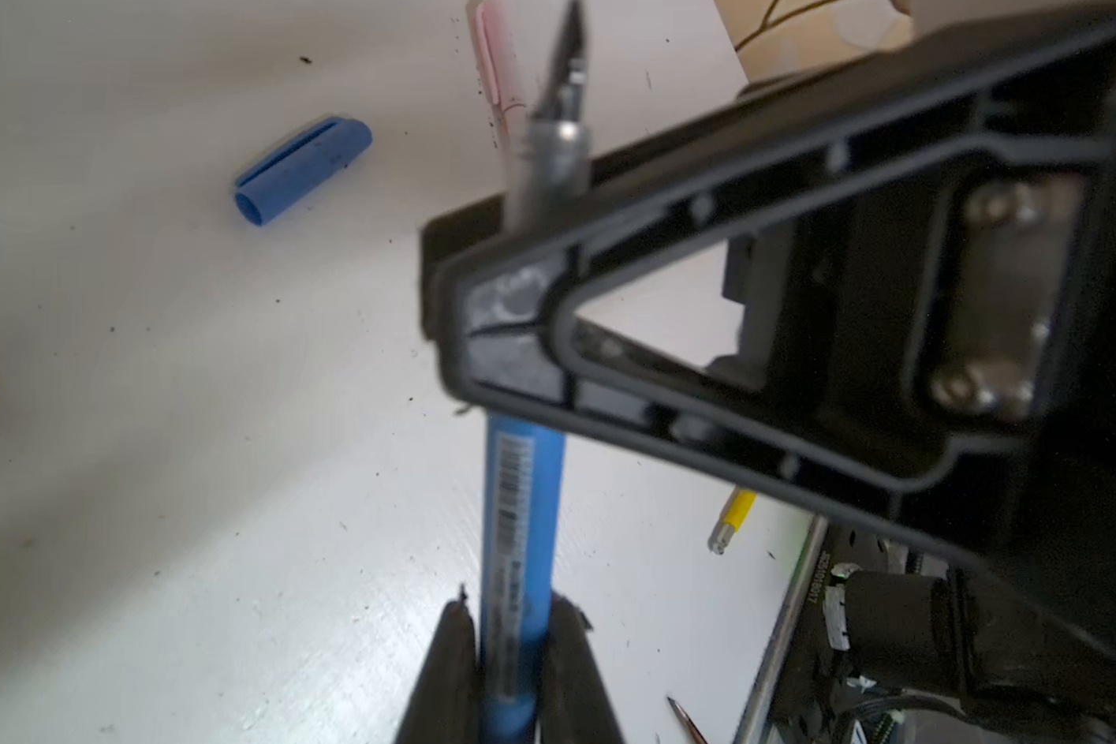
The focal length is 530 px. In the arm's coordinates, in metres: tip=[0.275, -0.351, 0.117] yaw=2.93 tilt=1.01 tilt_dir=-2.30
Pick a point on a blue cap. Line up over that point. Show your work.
Blue cap: at (303, 171)
Going straight down, the gripper lands at: (305, 597)
Offset right in the image: about -0.024 m
Offset up in the image: about 0.130 m
Image right, in the arm's axes = (cos(yaw), sin(yaw)) = (cos(2.93), sin(2.93)) = (-0.978, 0.210)
Image up, in the arm's axes = (-sin(yaw), cos(yaw)) = (-0.210, -0.978)
Move = offset right * image right + offset up * image up = -0.024 * (-0.978, 0.210) + 0.130 * (-0.210, -0.978) = (-0.004, -0.132) m
Target = tip + move = (0.275, -0.351) + (-0.004, -0.132) = (0.271, -0.483) m
Length of the move = sqrt((-0.004)^2 + (-0.132)^2) = 0.132 m
Already lined up (within 0.02 m)? 0.132 >= 0.02, so no
